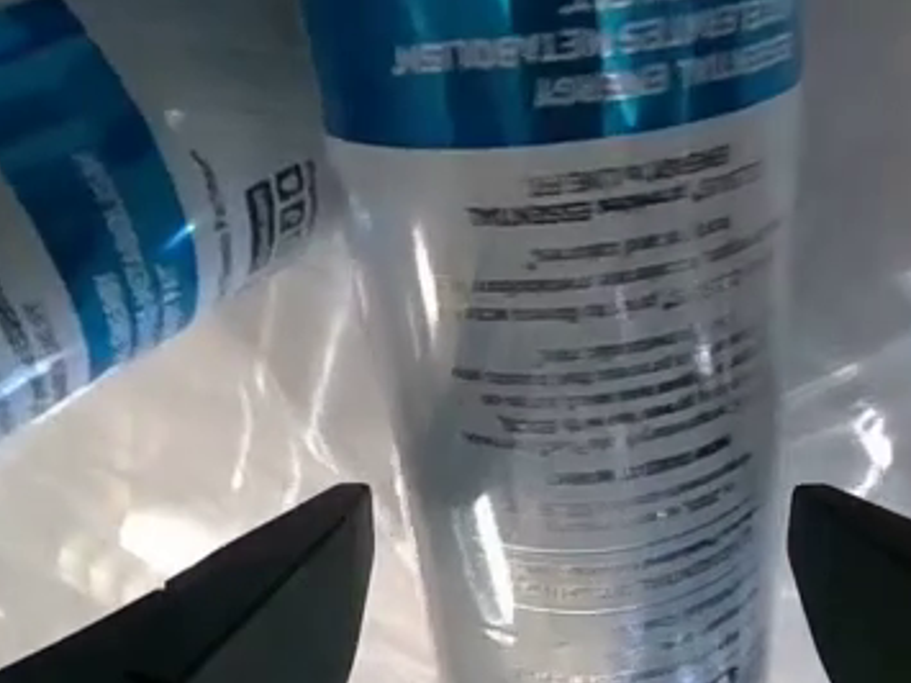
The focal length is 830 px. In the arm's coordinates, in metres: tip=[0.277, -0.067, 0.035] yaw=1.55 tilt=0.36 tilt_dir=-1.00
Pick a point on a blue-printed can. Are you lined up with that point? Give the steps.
Blue-printed can: pixel (555, 47)
Spot straight below the gripper: (596, 525)
Gap right in the picture ~ -0.005 m
Gap up in the picture ~ 0.060 m
Picture right, in the arm's axes = (cos(yaw), sin(yaw)) = (cos(1.55), sin(1.55)) = (0.021, 1.000)
Picture up, in the arm's axes = (-sin(yaw), cos(yaw)) = (-1.000, 0.021)
Move = gap right * picture right + gap up * picture up = -0.005 * (0.021, 1.000) + 0.060 * (-1.000, 0.021) = (-0.060, -0.004) m
Target = tip + move = (0.277, -0.067) + (-0.060, -0.004) = (0.217, -0.071) m
Length of the move = sqrt((-0.060)**2 + (-0.004)**2) = 0.060 m
Lined up (within 0.02 m)? 0.060 >= 0.02, so no
